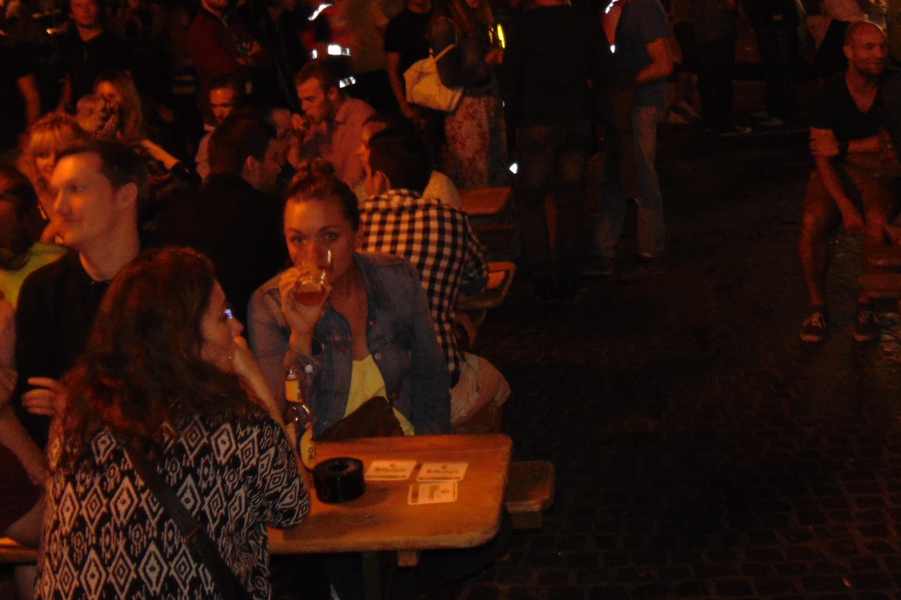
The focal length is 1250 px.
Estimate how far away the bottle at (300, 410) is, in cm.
256.2
